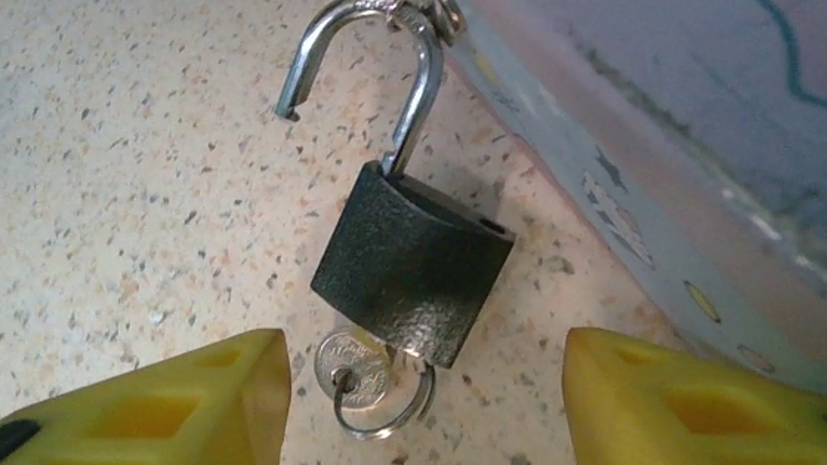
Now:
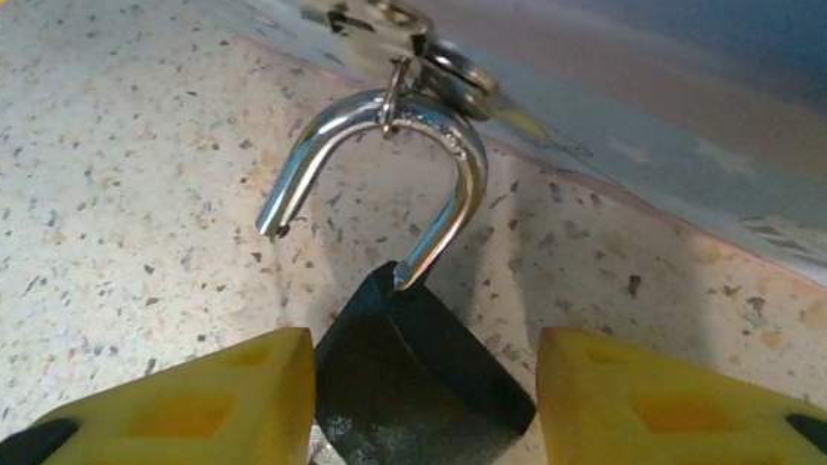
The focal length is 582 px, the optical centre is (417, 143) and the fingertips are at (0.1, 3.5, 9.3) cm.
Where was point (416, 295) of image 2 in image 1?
[401, 176]
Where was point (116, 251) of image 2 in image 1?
[189, 129]
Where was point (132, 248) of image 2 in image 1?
[203, 129]
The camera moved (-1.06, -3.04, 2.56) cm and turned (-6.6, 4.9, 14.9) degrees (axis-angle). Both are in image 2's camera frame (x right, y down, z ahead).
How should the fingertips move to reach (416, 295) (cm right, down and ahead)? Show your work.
Match in image 1: (401, 176)
Lens distortion: small
Without the rotation = (401, 176) rotated by (6.6, -4.9, -14.9) degrees = (352, 119)
Disparity in y = 119 − 295 = -176 px
Pixels from centre = 119 − 143 = -24 px
Depth = (focal length × move down − pixels from centre × move ahead) ÷ disparity = (582 × (-3.04) − (-24) × 2.56) ÷ (-176) = (-1769.28 − (-61.44)) ÷ (-176) = -1707.84 ÷ (-176) = 9.7 cm
Right of the camera = (x − centre x) × depth ÷ focal length = (416 − 417) × 9.7 ÷ 582 = 0.0 cm
Down from the camera = (y − centre y) × depth ÷ focal length = (295 − 143) × 9.7 ÷ 582 = 2.5 cm
Offset = (right, down, depth) − fingertips = (0.0, 2.5, 9.7) − (0.1, 3.5, 9.3) = (-0.1, -1.0, 0.4) cm
Would closing now pinch that exact spot? maybe
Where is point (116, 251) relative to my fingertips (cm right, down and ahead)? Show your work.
Match in image 1: (189, 129)
Lens distortion: small
Without the rotation = (189, 129) rotated by (6.6, -4.9, -14.9) degrees = (124, 129)
Disparity in y = 129 − 251 = -122 px
Pixels from centre = 129 − 143 = -14 px
Depth = (focal length × move down − pixels from centre × move ahead) ÷ disparity = (582 × (-3.04) − (-14) × 2.56) ÷ (-122) = (-1769.28 − (-35.84)) ÷ (-122) = -1733.44 ÷ (-122) = 14.2 cm
Right of the camera = (x − centre x) × depth ÷ focal length = (116 − 417) × 14.2 ÷ 582 = -7.3 cm
Down from the camera = (y − centre y) × depth ÷ focal length = (251 − 143) × 14.2 ÷ 582 = 2.6 cm
Offset = (right, down, depth) − fingertips = (-7.3, 2.6, 14.2) − (0.1, 3.5, 9.3) = (-7.4, -0.9, 4.9) cm
Would closing now pinch that exact spot? no
